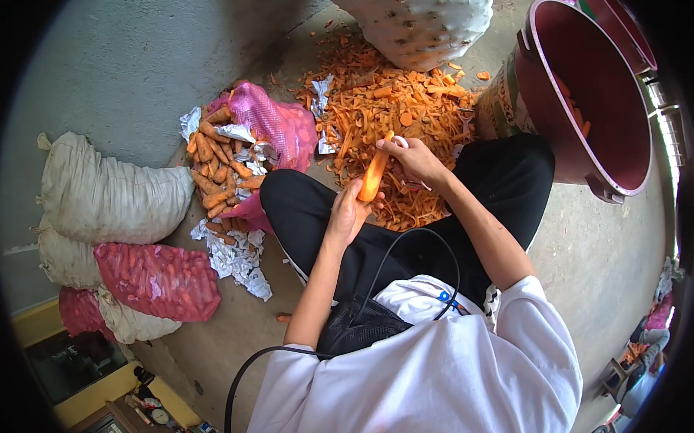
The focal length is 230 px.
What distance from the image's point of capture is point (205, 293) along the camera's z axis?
2.836 ft

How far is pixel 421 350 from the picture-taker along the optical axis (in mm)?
241

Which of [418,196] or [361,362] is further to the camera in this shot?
[418,196]

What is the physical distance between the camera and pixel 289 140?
1.956ft

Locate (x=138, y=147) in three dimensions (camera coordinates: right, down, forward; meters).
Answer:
(-1.067, -0.352, 0.757)

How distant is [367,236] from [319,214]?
0.10m

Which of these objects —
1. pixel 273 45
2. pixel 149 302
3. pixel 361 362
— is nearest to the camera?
pixel 361 362

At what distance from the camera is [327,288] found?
38.4 cm

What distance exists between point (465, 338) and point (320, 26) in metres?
1.16

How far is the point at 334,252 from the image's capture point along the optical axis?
1.287 feet

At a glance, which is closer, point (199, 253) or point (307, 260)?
point (307, 260)

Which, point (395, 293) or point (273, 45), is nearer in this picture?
point (395, 293)

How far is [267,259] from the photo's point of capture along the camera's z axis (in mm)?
924

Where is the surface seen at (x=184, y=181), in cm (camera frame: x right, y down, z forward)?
(-77.8, -17.0, 88.4)

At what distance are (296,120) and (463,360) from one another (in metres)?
0.70

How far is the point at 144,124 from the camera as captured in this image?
677mm

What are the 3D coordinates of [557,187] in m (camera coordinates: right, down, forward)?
(0.833, -0.113, 0.604)

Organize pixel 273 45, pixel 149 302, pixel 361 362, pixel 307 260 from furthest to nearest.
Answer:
pixel 273 45 → pixel 149 302 → pixel 307 260 → pixel 361 362

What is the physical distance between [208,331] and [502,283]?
1.54m

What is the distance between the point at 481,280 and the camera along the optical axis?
339 millimetres

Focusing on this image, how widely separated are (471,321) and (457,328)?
0.04m

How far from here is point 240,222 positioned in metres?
0.90

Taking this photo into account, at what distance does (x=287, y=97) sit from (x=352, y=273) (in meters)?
0.77
